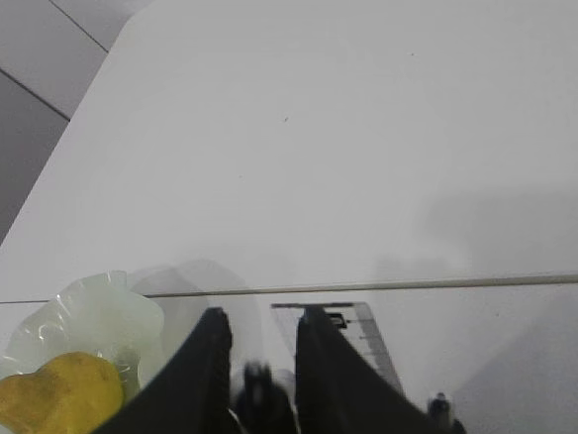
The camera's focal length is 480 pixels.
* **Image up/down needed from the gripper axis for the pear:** Down
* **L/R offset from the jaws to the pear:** Left by 13.1 centimeters
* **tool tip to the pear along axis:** 14.5 centimeters
